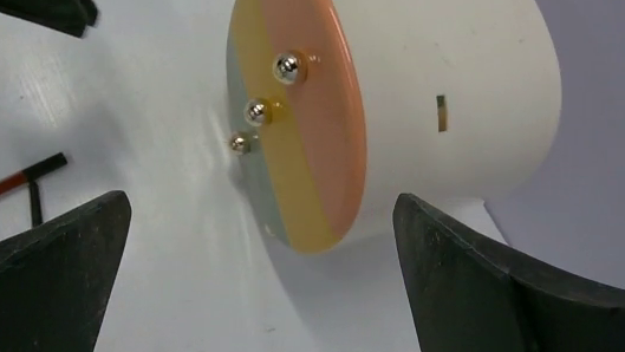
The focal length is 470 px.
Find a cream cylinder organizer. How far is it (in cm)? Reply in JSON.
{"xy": [394, 70], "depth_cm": 26.9}
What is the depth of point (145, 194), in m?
0.45
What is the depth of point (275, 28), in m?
0.33
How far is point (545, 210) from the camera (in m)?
0.48
